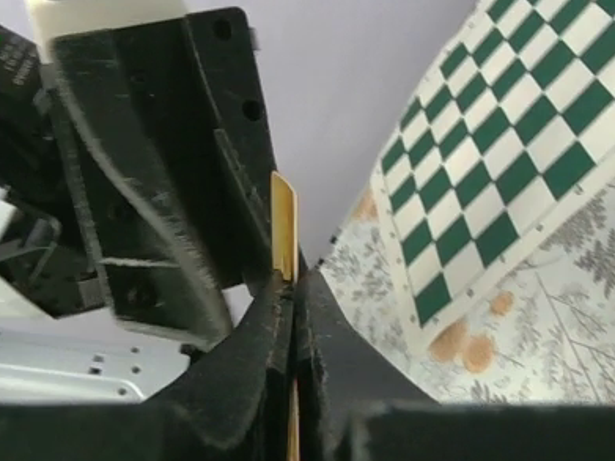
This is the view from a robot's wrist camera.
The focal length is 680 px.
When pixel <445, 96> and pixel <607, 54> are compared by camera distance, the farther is pixel <445, 96>.
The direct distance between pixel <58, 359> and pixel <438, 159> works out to 37.3 centimeters.
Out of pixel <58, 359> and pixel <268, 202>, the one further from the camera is pixel <58, 359>.
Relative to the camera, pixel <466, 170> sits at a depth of 59.3 centimeters.
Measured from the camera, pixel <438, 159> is 64.2 centimeters away.
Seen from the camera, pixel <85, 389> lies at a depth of 48.9 centimeters.
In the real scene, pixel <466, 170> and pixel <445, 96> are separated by 12.3 centimeters, point to point.
